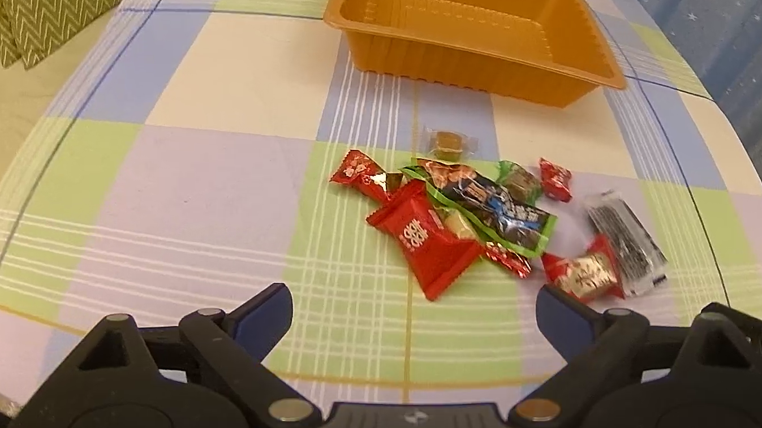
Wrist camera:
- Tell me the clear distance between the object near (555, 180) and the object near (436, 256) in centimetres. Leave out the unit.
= 10
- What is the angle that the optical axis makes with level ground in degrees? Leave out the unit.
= 57
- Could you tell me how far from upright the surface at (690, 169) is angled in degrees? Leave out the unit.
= 90
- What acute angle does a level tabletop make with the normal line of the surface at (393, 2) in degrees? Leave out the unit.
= 86
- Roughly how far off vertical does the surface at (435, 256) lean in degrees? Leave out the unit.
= 33
